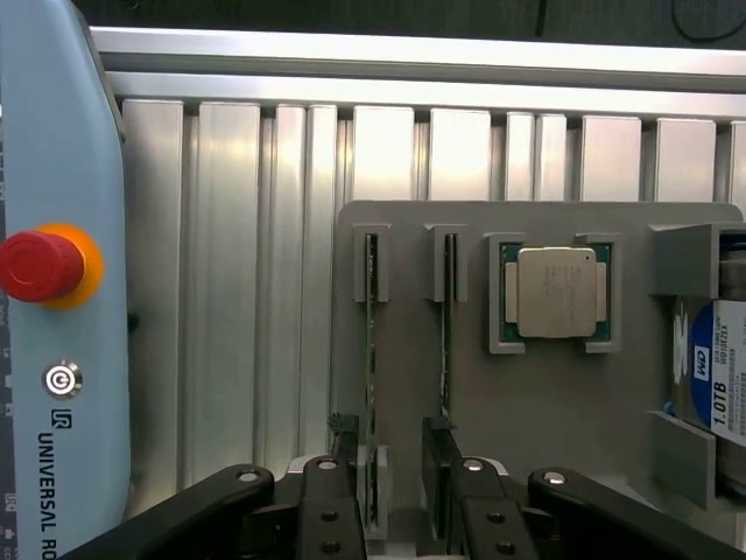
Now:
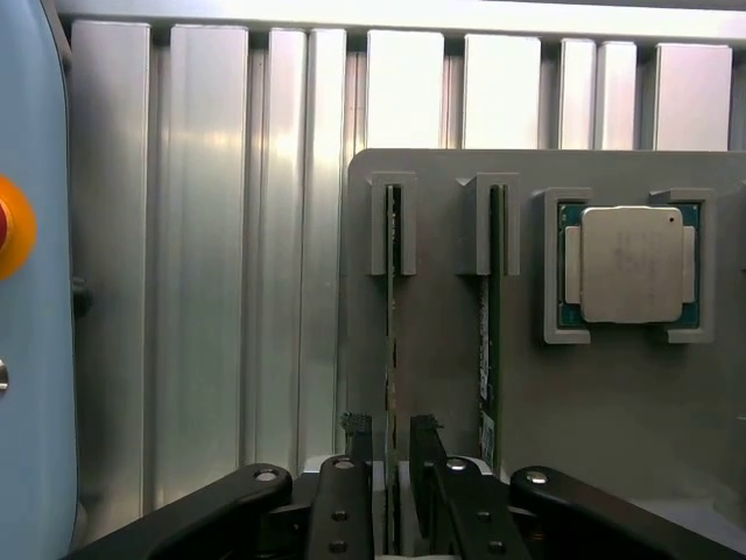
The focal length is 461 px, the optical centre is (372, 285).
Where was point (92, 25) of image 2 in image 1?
[138, 102]
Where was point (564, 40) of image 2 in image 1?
[509, 113]
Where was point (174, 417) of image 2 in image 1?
[201, 410]
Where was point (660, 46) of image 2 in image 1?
[585, 117]
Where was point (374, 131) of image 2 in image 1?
[359, 183]
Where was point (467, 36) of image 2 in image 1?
[433, 110]
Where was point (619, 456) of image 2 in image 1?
[551, 441]
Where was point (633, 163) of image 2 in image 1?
[560, 212]
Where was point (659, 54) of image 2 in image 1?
[584, 123]
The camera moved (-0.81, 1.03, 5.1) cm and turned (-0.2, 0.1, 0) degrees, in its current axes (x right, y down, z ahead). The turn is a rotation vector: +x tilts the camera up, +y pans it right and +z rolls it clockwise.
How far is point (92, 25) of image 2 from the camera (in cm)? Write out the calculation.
In image 1: (138, 102)
Lens distortion: small
Corrected for the turn = (138, 102) rotated by (0.2, -0.1, 0) degrees = (137, 100)
Shift in y = 100 - 25 = 75 px
Pixels from centre = 100 - 285 = -185 px
Depth = (focal length * move down - pixels from centre * move ahead) / shift = (461 * 1.03 - (-185) * 5.1) / 75 = (474.83 - (-943.5)) / 75 = 1418.33 / 75 = 18.9 cm
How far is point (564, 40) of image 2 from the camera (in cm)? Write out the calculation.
In image 1: (509, 113)
Lens distortion: small
Corrected for the turn = (509, 113) rotated by (0.2, -0.1, 0) degrees = (508, 111)
Shift in y = 111 - 40 = 71 px
Pixels from centre = 111 - 285 = -174 px
Depth = (focal length * move down - pixels from centre * move ahead) / shift = (461 * 1.03 - (-174) * 5.1) / 71 = (474.83 - (-887.4)) / 71 = 1362.23 / 71 = 19.2 cm
